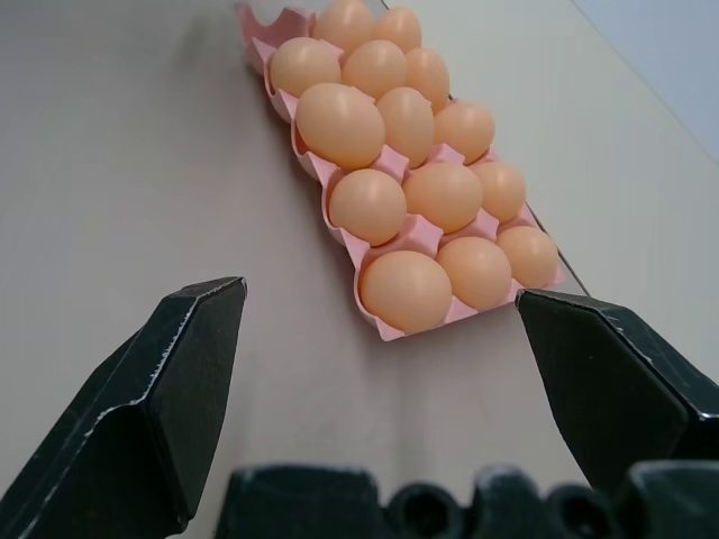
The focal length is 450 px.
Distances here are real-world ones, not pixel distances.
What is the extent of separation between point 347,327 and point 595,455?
0.147 m

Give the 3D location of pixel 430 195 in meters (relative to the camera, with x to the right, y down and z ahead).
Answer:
(0.041, -0.038, 0.235)

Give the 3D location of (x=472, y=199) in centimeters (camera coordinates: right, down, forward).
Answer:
(6.4, -3.8, 24.0)

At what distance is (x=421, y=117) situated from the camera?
25.4 cm

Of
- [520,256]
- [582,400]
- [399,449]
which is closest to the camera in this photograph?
[582,400]

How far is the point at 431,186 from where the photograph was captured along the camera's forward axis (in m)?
0.236

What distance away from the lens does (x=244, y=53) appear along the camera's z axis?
29.2cm

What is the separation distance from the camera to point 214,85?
0.266 meters

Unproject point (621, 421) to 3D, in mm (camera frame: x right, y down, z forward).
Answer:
(42, 24, 68)

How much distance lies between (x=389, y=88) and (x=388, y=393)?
0.180m

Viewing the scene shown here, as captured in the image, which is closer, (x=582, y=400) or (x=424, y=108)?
(x=582, y=400)

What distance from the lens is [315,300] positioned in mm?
215

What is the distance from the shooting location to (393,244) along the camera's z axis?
0.736ft

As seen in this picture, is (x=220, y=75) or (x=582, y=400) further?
(x=220, y=75)

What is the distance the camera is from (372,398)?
19.9 cm

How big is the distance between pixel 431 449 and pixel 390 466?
0.073ft

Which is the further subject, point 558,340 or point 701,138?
point 701,138

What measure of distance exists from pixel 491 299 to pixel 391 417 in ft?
0.263

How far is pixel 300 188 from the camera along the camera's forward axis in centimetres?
25.1

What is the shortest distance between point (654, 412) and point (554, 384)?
2.6 cm

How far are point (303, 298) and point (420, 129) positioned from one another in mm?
120

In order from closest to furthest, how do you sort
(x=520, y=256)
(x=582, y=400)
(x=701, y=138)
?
1. (x=582, y=400)
2. (x=520, y=256)
3. (x=701, y=138)

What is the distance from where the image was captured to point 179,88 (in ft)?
0.831
